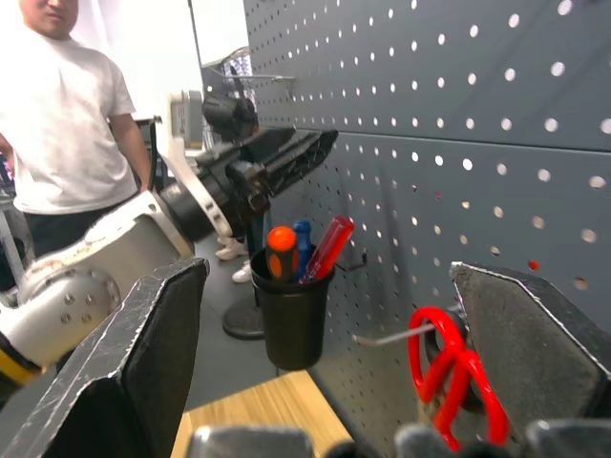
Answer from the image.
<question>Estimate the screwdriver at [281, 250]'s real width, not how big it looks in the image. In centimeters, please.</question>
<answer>2.8 cm.</answer>
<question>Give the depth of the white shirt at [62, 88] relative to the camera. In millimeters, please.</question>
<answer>1073 mm.</answer>
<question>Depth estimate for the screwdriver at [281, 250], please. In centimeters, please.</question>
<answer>32.4 cm.</answer>
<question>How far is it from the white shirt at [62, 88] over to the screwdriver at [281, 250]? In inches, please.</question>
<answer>43.0 in.</answer>
